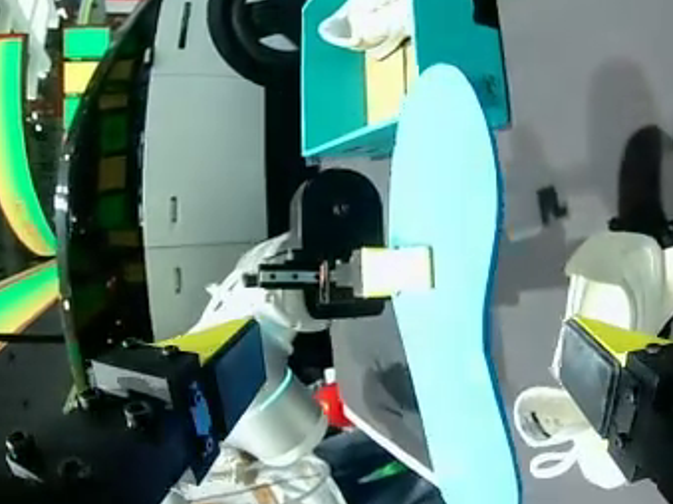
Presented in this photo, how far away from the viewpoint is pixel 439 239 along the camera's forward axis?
201 mm

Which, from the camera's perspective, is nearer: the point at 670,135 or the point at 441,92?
the point at 441,92

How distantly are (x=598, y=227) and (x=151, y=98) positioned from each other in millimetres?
2618

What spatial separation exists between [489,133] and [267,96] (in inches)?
107.70

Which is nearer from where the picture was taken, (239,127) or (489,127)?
(489,127)

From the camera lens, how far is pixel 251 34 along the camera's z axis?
256.8 cm

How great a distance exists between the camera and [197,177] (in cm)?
252.7

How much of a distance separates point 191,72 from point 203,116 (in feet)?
0.991

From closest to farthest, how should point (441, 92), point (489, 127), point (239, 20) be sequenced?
1. point (489, 127)
2. point (441, 92)
3. point (239, 20)

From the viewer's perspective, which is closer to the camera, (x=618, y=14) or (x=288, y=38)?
(x=618, y=14)

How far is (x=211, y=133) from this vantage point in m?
2.533

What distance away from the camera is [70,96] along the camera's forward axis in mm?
5148

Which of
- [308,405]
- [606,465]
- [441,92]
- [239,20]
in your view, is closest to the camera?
[441,92]

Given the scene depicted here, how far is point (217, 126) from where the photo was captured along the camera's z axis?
2544 millimetres

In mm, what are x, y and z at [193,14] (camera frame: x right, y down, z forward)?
(-1028, -1509, 2383)

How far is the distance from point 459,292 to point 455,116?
0.283 feet

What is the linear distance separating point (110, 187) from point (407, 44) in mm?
2345

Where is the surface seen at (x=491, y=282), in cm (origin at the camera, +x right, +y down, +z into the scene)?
(6.8, 1.5, 17.8)

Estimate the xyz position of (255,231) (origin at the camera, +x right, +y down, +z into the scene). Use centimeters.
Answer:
(-53.6, -12.5, 273.5)

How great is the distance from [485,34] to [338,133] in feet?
1.230

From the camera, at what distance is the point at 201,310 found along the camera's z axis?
102.53 inches

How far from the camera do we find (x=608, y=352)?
8.1 centimetres

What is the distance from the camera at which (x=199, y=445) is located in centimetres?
8.3
